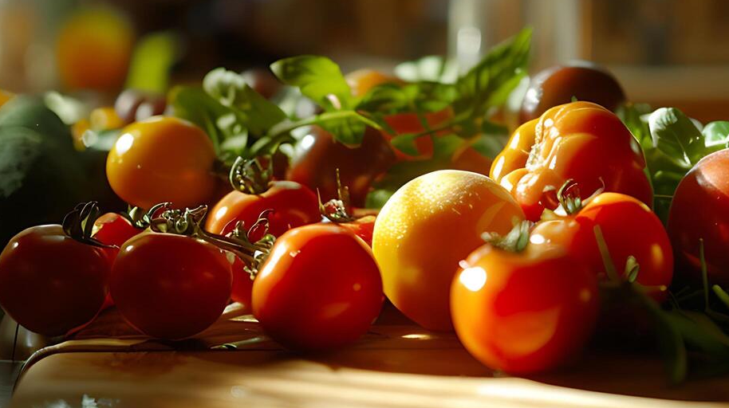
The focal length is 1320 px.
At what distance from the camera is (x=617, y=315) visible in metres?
0.67

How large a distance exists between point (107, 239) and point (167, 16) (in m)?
1.85

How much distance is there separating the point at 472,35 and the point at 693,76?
0.87m

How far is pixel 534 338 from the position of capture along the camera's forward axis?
61 centimetres

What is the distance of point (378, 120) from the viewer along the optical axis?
83cm

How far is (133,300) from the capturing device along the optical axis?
69cm

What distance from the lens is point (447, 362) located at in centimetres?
67

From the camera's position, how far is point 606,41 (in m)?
2.62

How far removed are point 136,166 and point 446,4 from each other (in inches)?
69.8

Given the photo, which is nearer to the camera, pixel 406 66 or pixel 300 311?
pixel 300 311

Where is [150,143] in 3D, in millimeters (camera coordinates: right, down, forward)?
(-133, -38, 840)

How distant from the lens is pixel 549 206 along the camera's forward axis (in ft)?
2.37

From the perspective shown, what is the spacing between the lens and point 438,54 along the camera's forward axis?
2.55 metres

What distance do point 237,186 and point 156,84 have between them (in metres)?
0.65

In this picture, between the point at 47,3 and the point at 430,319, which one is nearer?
the point at 430,319

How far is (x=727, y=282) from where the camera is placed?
2.31 feet

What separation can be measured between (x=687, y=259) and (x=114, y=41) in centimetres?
159

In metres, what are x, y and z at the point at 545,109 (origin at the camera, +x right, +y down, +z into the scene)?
(0.12, -0.06, 0.85)

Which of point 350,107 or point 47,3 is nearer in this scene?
point 350,107

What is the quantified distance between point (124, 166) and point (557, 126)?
278 mm

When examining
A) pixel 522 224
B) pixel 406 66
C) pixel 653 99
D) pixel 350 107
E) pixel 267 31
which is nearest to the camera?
pixel 522 224

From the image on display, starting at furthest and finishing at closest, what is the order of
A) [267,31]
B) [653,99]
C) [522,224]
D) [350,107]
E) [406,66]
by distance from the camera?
[267,31] > [653,99] > [406,66] > [350,107] > [522,224]

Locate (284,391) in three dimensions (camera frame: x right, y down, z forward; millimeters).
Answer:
(-37, 87, 622)
